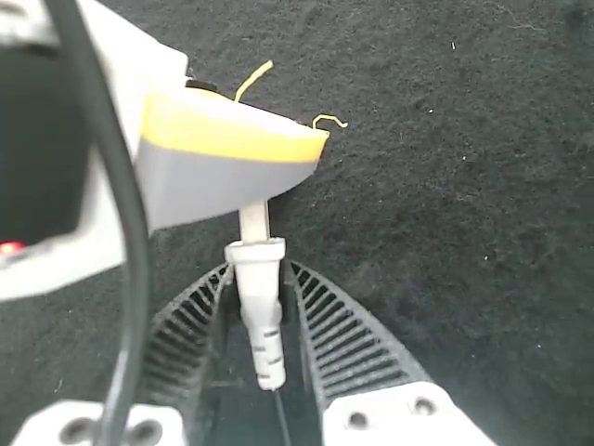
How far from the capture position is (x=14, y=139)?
0.063 metres

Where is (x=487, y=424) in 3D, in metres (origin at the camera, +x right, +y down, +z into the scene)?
(0.070, 0.074, 0.150)

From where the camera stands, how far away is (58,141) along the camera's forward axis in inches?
2.61

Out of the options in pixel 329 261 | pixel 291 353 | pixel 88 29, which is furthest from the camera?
pixel 329 261

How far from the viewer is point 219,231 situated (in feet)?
0.615

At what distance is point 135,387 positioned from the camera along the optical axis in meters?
0.078

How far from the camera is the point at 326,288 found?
11.7 centimetres

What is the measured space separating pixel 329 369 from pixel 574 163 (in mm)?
158

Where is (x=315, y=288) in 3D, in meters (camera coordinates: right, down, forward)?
(0.007, 0.020, 0.117)

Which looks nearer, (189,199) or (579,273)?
(189,199)

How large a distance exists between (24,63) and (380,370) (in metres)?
0.083

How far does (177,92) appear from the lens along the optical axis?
0.240ft

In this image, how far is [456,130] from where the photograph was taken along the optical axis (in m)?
0.195

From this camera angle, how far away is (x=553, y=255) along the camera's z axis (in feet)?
0.558

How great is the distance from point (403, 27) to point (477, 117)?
64 mm

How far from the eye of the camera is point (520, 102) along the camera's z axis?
19.7cm

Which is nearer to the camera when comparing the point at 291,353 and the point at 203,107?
the point at 203,107

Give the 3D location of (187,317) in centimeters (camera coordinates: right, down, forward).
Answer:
(-2.5, 2.5, 10.3)

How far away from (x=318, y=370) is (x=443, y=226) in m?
0.110

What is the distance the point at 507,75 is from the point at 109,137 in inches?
7.75

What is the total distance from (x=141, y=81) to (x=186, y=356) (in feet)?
0.185

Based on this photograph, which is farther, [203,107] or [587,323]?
[587,323]

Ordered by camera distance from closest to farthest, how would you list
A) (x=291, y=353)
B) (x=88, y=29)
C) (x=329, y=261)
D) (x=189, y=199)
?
(x=88, y=29)
(x=189, y=199)
(x=291, y=353)
(x=329, y=261)
